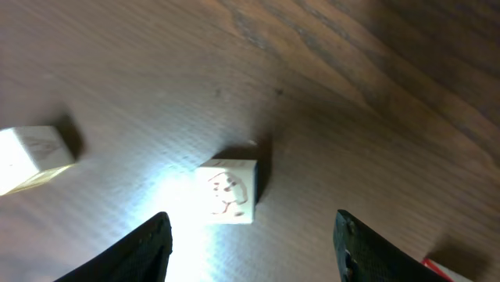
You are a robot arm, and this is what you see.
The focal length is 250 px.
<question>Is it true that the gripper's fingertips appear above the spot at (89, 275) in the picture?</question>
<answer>Yes.</answer>
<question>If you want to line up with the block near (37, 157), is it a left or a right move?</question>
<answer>Left.</answer>
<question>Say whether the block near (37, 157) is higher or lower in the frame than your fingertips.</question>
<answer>Higher.</answer>
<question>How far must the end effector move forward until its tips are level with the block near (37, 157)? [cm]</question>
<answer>5.8 cm.</answer>
